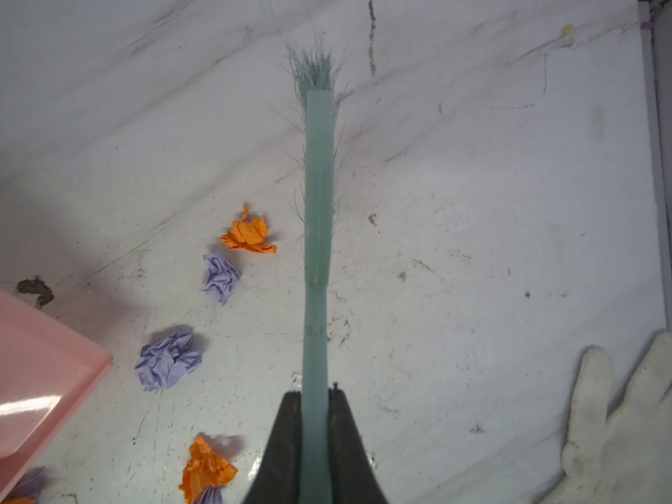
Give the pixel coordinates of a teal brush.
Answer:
[318, 195]

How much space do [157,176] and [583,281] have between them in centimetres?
40.8

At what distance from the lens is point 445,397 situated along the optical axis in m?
0.271

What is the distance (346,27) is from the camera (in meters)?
0.268

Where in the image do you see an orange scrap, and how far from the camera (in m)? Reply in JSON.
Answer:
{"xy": [248, 236], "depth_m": 0.244}

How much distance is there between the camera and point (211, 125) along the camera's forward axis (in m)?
0.248

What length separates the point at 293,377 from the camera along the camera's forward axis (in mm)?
253

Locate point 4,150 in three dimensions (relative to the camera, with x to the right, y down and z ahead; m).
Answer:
(-0.294, -0.084, 0.222)

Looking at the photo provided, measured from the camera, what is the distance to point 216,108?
24.9 cm

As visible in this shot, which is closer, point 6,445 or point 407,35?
point 6,445

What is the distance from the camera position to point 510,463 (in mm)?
277

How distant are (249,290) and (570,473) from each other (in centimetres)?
32.6

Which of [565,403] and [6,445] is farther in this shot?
[565,403]

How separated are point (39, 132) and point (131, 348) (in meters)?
0.199

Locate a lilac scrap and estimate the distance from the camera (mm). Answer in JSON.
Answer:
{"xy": [168, 360], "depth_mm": 221}

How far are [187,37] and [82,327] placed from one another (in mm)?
263

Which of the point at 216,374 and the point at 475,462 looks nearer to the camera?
the point at 216,374

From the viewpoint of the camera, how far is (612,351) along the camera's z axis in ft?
0.965

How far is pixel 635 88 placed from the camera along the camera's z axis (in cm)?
30.7

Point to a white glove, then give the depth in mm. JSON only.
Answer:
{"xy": [631, 418], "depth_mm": 286}

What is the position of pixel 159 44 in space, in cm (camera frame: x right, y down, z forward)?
(-16.4, -18.0, 24.3)
